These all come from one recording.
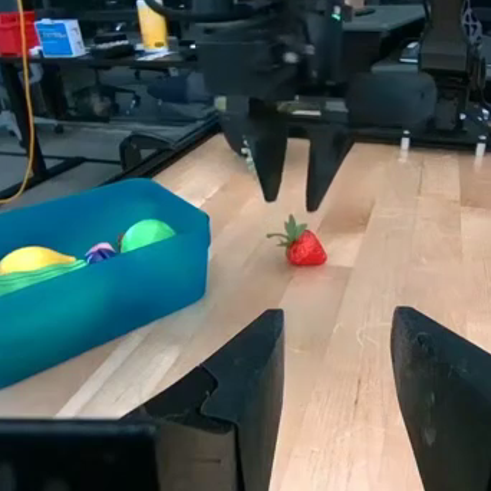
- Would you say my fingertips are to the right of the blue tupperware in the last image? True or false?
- true
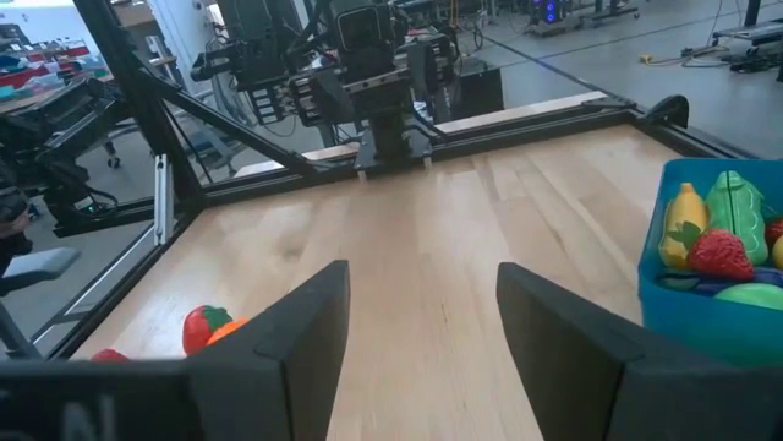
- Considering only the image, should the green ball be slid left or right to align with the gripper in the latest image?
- left
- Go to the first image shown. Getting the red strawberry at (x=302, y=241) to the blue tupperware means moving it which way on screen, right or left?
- left
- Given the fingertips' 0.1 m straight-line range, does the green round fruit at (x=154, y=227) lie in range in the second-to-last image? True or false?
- false
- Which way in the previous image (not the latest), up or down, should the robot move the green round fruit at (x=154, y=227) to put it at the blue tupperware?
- down
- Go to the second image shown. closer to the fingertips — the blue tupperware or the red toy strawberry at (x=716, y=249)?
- the blue tupperware
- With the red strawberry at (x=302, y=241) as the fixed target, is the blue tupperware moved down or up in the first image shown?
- up
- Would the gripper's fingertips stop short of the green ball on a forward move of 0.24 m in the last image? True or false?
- false
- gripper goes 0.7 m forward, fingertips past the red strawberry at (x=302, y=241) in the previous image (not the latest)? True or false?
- true
